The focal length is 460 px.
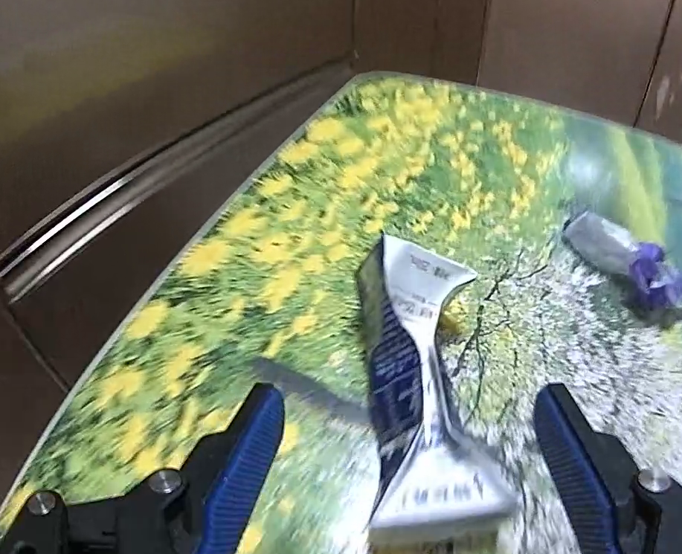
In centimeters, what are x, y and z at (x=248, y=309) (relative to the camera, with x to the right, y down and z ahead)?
(-5.1, 1.8, 24.6)

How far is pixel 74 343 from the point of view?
0.415 metres

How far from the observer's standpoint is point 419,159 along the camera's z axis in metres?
0.350

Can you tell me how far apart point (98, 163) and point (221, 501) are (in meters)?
0.388

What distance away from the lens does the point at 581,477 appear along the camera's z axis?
7.5 cm

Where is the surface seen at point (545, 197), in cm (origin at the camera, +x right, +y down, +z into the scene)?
(15.2, -6.0, 31.3)

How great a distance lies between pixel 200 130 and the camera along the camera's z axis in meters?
0.464

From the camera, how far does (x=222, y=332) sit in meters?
0.236

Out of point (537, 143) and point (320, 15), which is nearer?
point (537, 143)

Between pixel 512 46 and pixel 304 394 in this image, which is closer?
pixel 304 394

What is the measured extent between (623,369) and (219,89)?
460 mm

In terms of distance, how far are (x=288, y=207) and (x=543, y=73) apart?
998 mm

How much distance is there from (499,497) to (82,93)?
408 mm

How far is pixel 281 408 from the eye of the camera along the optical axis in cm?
11.5

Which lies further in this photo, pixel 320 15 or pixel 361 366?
pixel 320 15

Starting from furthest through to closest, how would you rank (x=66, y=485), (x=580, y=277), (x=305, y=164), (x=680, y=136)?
(x=680, y=136) → (x=305, y=164) → (x=580, y=277) → (x=66, y=485)

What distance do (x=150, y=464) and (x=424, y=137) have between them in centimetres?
32.2

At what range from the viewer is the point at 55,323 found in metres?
0.387

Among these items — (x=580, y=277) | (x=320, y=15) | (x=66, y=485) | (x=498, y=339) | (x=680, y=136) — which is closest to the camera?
(x=66, y=485)

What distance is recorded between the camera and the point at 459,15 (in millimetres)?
872

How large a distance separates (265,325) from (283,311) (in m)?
0.013

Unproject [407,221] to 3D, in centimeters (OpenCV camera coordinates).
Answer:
(4.3, -3.7, 29.5)

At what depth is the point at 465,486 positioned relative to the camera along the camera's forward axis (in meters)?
0.140
